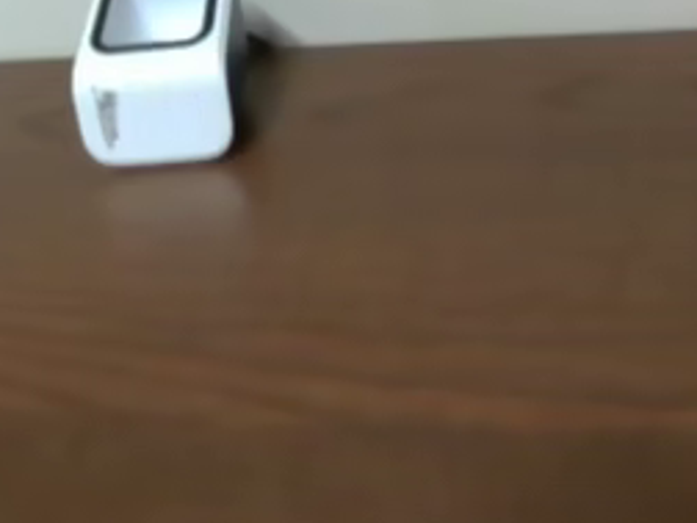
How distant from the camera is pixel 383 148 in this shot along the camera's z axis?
0.499 m

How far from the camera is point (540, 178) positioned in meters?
0.453

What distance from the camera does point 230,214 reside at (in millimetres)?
461

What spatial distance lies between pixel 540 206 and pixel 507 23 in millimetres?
208

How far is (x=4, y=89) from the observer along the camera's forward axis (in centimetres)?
63.0

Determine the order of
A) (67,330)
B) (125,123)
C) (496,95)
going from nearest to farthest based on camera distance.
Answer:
(67,330), (125,123), (496,95)

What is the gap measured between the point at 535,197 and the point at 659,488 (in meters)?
0.175

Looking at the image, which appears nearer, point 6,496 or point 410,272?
point 6,496

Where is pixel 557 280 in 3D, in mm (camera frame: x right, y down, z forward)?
(88, 7, 387)

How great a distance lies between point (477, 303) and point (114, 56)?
0.246 m

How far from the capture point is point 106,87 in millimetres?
480

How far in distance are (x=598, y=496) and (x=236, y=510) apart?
0.392ft

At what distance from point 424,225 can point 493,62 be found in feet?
0.606

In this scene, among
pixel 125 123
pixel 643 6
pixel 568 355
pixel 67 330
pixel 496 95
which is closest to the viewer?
pixel 568 355

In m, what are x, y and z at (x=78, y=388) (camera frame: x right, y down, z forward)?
(-0.111, 0.051, 0.371)

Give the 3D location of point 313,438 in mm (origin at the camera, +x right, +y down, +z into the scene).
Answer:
(-13, 63, 334)

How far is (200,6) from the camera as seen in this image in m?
0.505

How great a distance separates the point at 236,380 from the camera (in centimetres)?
36.2

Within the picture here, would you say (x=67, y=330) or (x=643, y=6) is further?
(x=643, y=6)

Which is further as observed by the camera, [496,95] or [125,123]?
[496,95]

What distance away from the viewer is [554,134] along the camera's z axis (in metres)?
0.488

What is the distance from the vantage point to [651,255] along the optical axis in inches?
15.49

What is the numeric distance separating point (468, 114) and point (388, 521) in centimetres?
28.0
